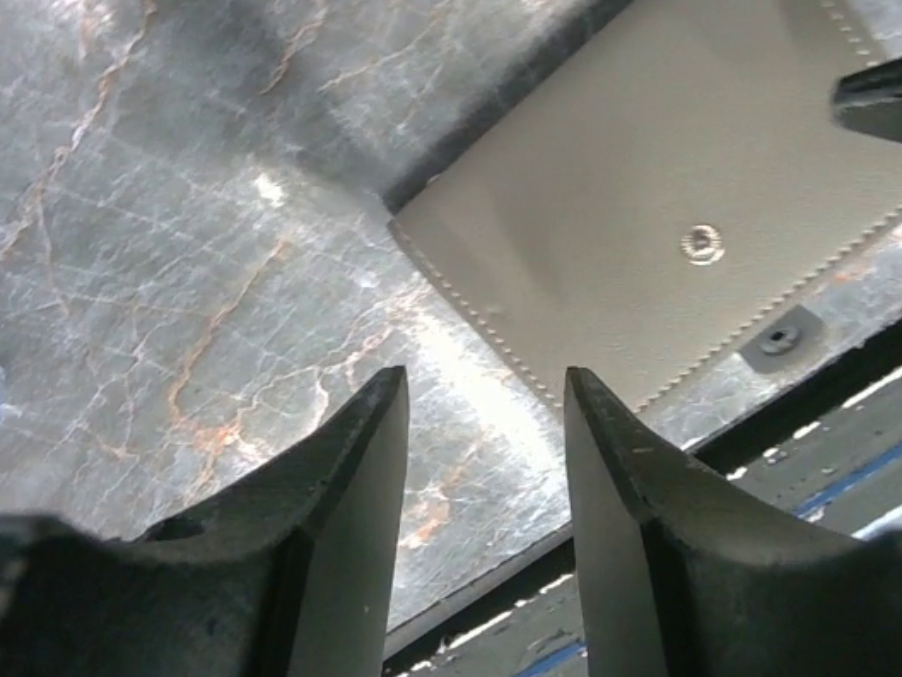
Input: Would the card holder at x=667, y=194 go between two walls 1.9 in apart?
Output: no
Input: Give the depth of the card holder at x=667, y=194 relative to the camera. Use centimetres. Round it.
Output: 16 cm.
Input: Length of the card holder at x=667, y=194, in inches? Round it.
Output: Maybe 4 in.
